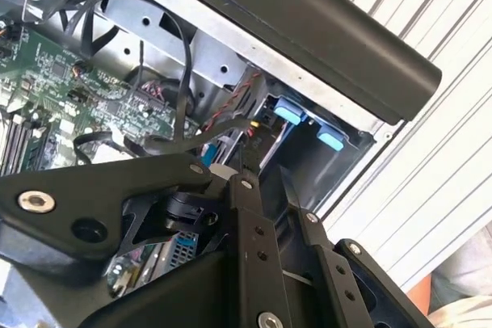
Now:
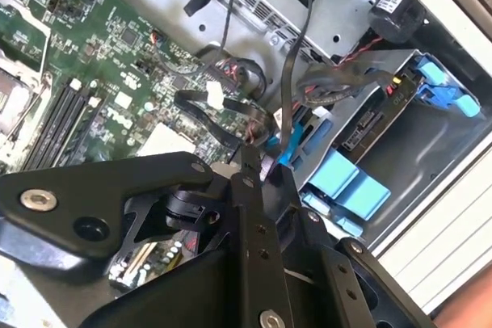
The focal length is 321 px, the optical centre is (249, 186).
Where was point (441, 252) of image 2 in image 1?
[406, 241]
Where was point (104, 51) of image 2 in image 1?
[40, 84]
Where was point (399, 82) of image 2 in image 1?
[257, 125]
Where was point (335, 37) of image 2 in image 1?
[223, 68]
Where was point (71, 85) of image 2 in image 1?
[14, 119]
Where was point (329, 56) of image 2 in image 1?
[220, 86]
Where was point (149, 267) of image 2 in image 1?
[120, 267]
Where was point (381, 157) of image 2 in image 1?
[297, 172]
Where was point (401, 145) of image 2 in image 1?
[311, 161]
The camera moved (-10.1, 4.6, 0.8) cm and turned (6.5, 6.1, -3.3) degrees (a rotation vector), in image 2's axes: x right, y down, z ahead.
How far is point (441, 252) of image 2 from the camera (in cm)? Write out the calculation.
Same point in image 1: (406, 241)
Lens distortion: small
Without the rotation = (406, 241) rotated by (-6.5, -6.1, 3.3) degrees = (365, 284)
Parallax in x = 365 - 441 = -76 px
Pixels from centre = 365 - 249 = 116 px
Depth = (focal length · move right - pixels from centre · move ahead) / parallax = (321 · (-10.1) - 116 · 0.8) / (-76) = (-3242.1 - 92.8) / (-76) = -3334.9 / (-76) = 43.9 cm
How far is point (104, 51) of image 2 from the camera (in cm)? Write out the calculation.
Same point in image 1: (40, 84)
Lens distortion: small
Without the rotation = (40, 84) rotated by (-6.5, -6.1, 3.3) degrees = (1, 103)
Parallax in x = 1 - 104 = -103 px
Pixels from centre = 1 - 249 = -248 px
Depth = (focal length · move right - pixels from centre · move ahead) / parallax = (321 · (-10.1) - (-248) · 0.8) / (-103) = (-3242.1 - (-198.4)) / (-103) = -3043.7 / (-103) = 29.6 cm
